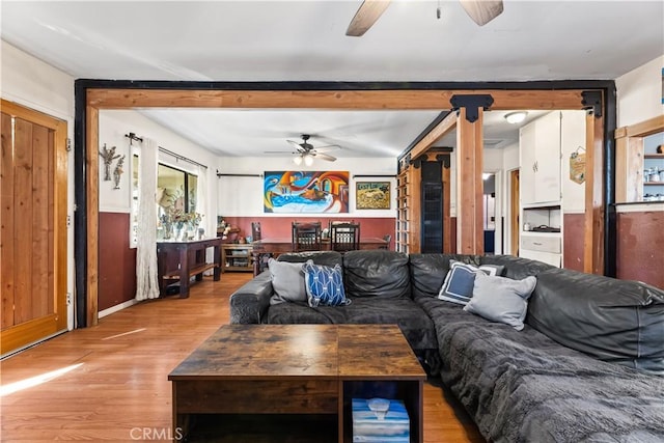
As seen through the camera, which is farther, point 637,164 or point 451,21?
point 637,164

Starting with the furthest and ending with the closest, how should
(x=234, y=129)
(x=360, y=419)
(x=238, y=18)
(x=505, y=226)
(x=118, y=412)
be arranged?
1. (x=505, y=226)
2. (x=234, y=129)
3. (x=238, y=18)
4. (x=118, y=412)
5. (x=360, y=419)

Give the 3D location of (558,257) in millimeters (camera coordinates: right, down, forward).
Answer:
(2764, 443, 4043)

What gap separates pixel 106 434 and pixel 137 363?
0.86m

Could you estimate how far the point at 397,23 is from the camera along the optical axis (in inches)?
94.3

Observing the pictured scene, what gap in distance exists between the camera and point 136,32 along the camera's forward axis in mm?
2523

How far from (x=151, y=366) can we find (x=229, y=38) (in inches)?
100

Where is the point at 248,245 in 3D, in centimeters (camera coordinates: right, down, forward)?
(-166, 47, 659)

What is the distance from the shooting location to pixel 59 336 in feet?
9.95

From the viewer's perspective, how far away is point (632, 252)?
315 centimetres

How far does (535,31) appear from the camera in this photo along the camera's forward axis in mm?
2502

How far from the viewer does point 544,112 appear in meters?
4.19

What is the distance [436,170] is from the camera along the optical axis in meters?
5.98

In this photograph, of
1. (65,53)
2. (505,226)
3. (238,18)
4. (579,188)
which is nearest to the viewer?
(238,18)

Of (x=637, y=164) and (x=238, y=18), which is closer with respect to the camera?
(x=238, y=18)

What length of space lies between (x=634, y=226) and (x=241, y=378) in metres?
3.75

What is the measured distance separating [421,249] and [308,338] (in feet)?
14.5

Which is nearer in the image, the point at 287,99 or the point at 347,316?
the point at 347,316

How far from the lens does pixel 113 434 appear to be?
5.45 ft

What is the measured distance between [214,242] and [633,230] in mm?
5436

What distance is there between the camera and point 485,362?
1613mm

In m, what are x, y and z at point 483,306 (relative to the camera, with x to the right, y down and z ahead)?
(1.02, 0.57, 2.22)

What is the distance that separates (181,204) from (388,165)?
4.12 meters
